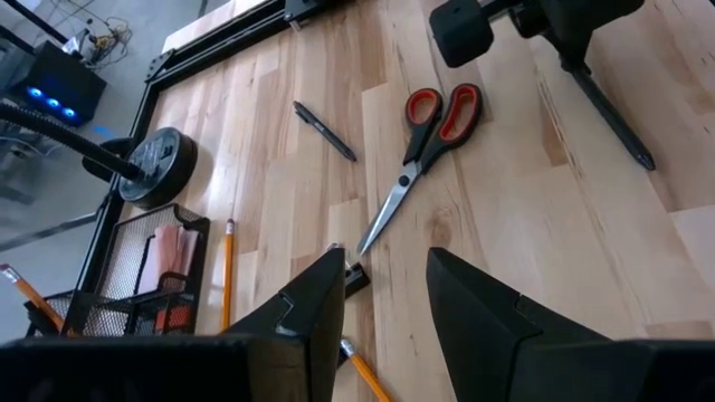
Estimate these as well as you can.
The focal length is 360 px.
If the image were rotated 180 degrees in its own plane, which side of the pencil at [229, 223] would the scissors at [432, 141] be on, right or left?
A. right
B. left
-> B. left
If the scissors at [432, 141] drifted to the left in the image, would it gain clearance from the pen at [304, 113]?
A. yes
B. no
-> B. no
After applying np.flipud to the image, which would appear higher, the scissors at [432, 141] or the pencil at [229, 223]?
A. the scissors
B. the pencil
-> B. the pencil
